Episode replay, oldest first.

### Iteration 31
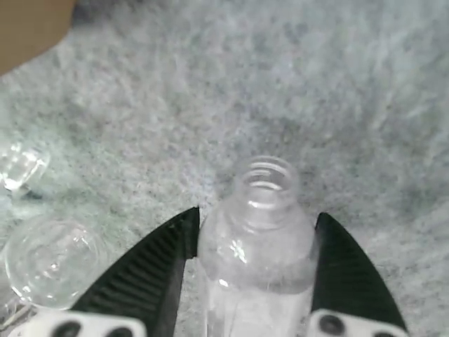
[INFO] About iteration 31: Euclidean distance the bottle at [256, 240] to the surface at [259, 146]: 1.4 inches.
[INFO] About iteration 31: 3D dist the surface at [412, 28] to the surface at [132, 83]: 3.3 inches.

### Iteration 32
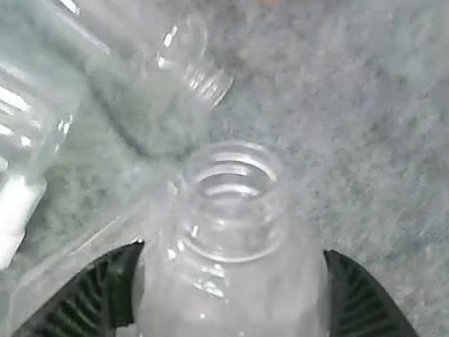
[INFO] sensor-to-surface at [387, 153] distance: 9.6 inches.
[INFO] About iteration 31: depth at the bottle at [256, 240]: 4.6 inches.
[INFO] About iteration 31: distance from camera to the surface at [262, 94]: 3.9 inches.
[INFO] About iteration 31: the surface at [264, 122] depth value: 4.1 inches.
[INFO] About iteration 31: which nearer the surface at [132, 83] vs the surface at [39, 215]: The surface at [132, 83].
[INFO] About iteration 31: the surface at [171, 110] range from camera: 4.3 inches.
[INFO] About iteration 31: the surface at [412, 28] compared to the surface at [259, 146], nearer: The surface at [412, 28].
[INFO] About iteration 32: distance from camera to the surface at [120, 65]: 8.9 inches.
